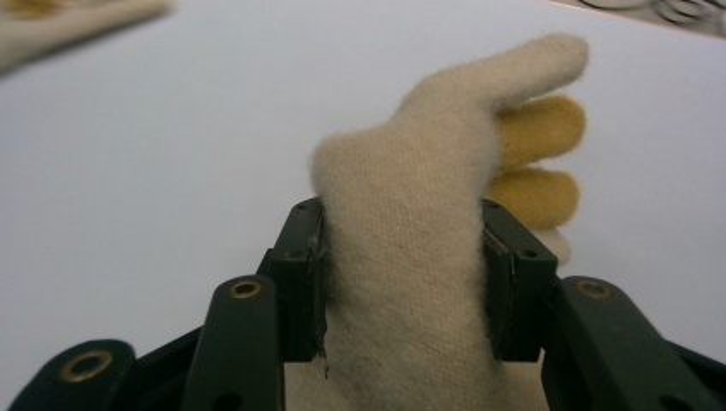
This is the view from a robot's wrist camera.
How do the spot at pixel (430,211) and the spot at pixel (261,256) compare, which is closer to the camera? Reply in plain English.
The nearer one is the spot at pixel (430,211).
What's the distance to the spot at pixel (413,314) from the camera position? Reply in plain English.
It's 8.0 cm away.
Which is nearer to the camera, would you say: the spot at pixel (47,351) or the spot at pixel (423,67)? Reply in plain English.
The spot at pixel (47,351) is in front.
